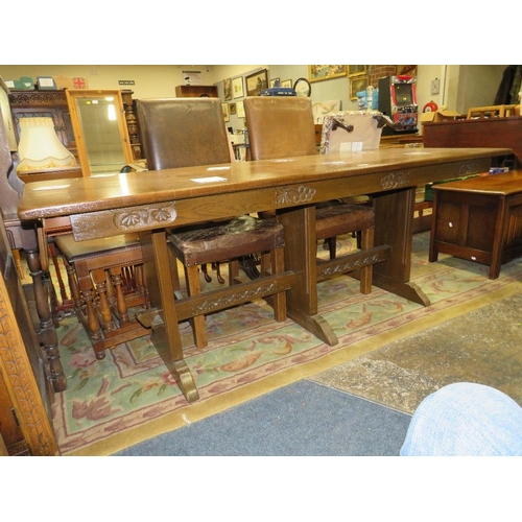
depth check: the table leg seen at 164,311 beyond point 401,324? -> No
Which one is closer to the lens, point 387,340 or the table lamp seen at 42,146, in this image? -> Point 387,340
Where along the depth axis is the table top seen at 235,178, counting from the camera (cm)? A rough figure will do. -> ~176 cm
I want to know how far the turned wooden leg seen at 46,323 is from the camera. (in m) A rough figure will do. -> ~2.07 m
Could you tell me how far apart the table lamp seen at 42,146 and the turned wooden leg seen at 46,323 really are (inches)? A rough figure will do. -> ~51 in
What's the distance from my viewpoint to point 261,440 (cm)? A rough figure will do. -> ~165 cm
